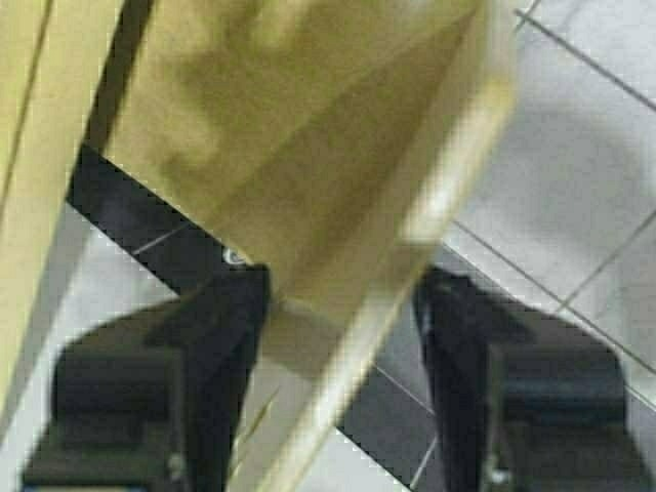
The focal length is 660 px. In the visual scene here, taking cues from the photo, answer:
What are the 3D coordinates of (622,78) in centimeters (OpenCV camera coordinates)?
(30.8, -18.0, 76.2)

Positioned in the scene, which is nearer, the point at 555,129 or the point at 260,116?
the point at 260,116

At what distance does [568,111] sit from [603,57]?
0.07 m

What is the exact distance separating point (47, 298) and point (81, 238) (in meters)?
0.12

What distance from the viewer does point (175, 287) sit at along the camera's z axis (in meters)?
0.99

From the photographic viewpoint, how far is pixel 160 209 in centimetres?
108.5

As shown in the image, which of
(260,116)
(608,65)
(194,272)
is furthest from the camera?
(194,272)

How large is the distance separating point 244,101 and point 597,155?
0.46m

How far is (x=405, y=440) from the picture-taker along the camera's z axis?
101.8 centimetres

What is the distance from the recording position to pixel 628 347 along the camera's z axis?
877 millimetres

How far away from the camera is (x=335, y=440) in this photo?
94.6 cm

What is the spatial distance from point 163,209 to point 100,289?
21.7 cm

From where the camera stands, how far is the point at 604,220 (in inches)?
32.68

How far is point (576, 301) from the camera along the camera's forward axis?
884mm

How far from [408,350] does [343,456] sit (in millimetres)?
191

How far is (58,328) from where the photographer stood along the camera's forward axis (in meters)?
0.83

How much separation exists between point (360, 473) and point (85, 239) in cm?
51.4

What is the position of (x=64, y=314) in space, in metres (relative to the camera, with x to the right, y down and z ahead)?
(-0.375, 0.104, 0.853)

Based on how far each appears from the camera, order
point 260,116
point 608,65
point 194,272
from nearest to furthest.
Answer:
point 260,116 < point 608,65 < point 194,272

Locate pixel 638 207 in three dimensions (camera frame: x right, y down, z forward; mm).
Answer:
(344, -32, 806)

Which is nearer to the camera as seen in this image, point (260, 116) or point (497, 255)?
point (260, 116)

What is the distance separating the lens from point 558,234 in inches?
33.91

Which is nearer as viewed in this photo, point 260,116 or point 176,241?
point 260,116
